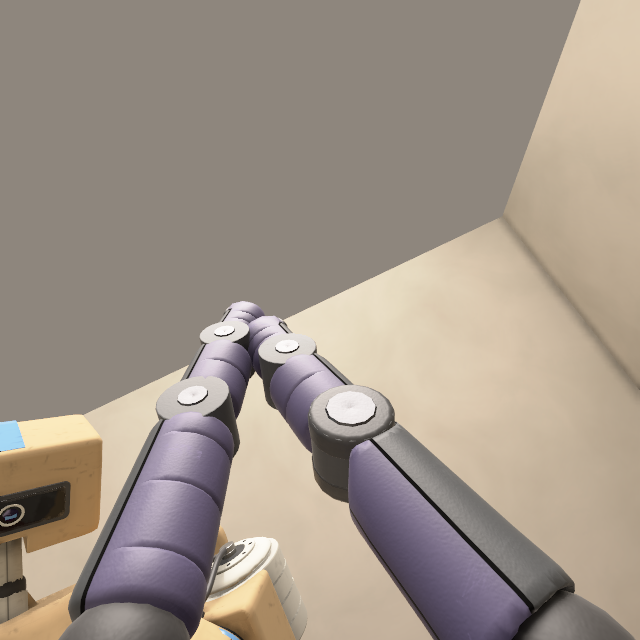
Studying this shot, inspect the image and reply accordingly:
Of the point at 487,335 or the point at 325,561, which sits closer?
the point at 325,561

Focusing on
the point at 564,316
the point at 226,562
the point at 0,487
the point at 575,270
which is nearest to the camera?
the point at 226,562

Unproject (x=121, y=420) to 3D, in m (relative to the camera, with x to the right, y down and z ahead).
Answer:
(-0.930, 0.471, 1.753)

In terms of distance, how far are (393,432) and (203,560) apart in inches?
1.60

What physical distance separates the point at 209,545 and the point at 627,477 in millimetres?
1655

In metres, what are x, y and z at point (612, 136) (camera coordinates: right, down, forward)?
(0.768, -0.482, 0.983)

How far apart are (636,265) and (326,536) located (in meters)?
1.354

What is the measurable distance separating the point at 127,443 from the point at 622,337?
6.655 feet

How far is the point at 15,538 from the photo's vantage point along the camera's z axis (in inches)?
16.36

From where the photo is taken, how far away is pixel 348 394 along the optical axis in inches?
3.41

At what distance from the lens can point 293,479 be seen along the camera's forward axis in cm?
148.8

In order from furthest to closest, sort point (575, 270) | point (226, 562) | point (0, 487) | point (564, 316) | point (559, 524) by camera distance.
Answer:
point (564, 316) → point (575, 270) → point (559, 524) → point (0, 487) → point (226, 562)

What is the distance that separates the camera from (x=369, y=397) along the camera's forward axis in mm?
85

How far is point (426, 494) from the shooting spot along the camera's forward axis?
0.204 ft

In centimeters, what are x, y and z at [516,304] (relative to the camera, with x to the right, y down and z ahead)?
(80.5, -6.3, 153.3)

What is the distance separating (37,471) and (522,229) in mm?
1737

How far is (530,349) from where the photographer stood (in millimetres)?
1460

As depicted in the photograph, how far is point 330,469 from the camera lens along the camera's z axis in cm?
8.1

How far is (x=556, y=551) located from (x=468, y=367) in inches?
25.71

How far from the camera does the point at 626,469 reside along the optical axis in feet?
4.130

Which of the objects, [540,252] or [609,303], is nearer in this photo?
[609,303]

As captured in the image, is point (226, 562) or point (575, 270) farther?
point (575, 270)

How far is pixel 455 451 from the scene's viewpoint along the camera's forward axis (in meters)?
1.393
